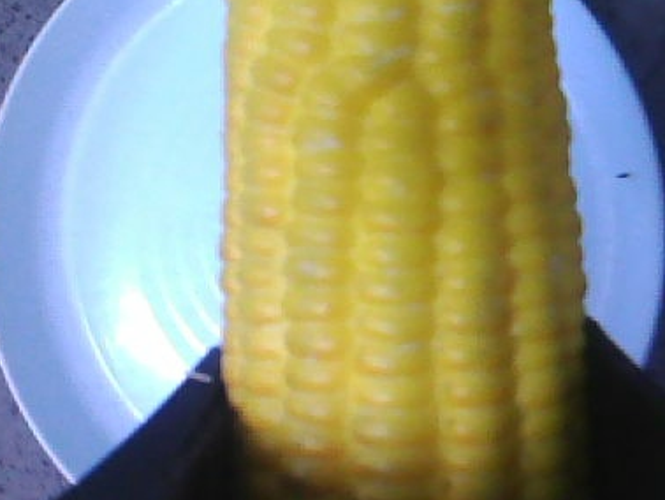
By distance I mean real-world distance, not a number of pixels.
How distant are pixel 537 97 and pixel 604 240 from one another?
0.143 meters

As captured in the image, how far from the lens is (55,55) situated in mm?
251

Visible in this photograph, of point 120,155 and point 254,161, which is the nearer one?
point 254,161

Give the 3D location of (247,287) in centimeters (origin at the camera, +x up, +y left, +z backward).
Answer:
(-0.4, 0.9, -9.3)

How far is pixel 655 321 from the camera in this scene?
0.696 ft

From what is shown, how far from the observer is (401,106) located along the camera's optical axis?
0.283 ft

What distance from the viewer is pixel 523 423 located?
0.091 meters

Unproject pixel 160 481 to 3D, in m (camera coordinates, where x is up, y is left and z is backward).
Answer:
(-0.020, 0.015, -0.079)

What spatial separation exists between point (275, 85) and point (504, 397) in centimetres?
3.9

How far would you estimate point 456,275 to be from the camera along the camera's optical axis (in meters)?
0.086

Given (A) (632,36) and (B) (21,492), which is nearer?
(A) (632,36)

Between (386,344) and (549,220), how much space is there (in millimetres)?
22

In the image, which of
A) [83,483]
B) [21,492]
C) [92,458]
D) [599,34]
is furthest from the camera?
[21,492]

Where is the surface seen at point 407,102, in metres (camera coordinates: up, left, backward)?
(0.015, -0.008, -0.086)

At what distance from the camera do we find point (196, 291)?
254mm

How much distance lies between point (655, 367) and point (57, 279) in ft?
0.553

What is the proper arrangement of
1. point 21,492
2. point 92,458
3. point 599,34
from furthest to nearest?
point 21,492 → point 92,458 → point 599,34

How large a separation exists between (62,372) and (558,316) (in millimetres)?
191

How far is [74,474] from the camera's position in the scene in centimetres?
24.0

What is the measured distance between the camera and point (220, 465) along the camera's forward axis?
8.7cm

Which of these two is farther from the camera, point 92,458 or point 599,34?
point 92,458

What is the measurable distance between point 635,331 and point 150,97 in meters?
0.151

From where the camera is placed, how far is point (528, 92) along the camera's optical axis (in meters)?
0.091
